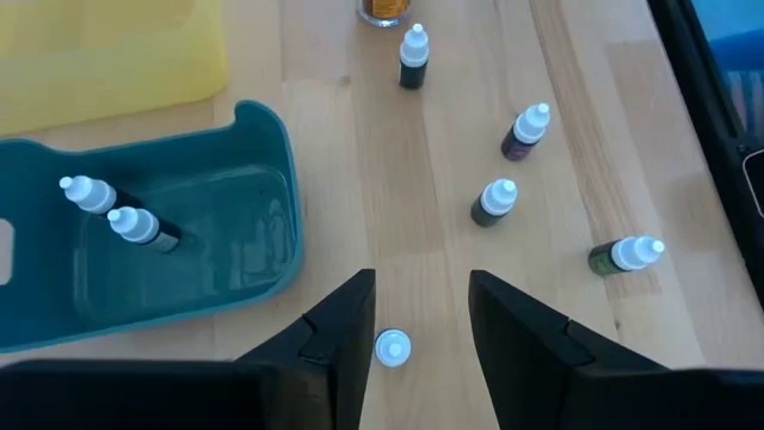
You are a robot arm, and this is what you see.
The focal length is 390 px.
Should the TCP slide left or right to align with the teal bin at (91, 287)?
left
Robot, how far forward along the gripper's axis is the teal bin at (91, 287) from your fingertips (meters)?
0.100 meters
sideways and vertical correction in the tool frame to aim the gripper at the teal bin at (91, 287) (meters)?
0.183 meters left, 0.059 meters down
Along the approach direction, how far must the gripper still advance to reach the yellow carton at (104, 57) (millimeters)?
123 millimeters
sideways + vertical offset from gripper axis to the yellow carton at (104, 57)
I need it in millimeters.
160 millimeters left, 66 millimeters up
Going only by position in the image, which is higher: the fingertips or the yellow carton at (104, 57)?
the yellow carton at (104, 57)
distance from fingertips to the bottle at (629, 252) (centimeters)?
15.2 centimeters
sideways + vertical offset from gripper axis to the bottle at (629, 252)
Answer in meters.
0.119 meters right, 0.031 meters down
